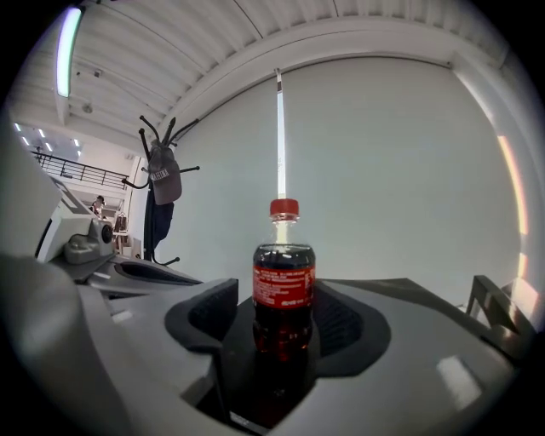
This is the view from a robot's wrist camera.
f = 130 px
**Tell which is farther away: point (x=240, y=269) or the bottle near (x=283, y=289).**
point (x=240, y=269)

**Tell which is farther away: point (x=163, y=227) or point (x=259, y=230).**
point (x=259, y=230)

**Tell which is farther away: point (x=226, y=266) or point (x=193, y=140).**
point (x=193, y=140)

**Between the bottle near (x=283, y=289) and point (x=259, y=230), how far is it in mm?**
617 mm

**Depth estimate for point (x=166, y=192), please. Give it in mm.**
404 mm

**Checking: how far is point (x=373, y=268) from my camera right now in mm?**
440 mm

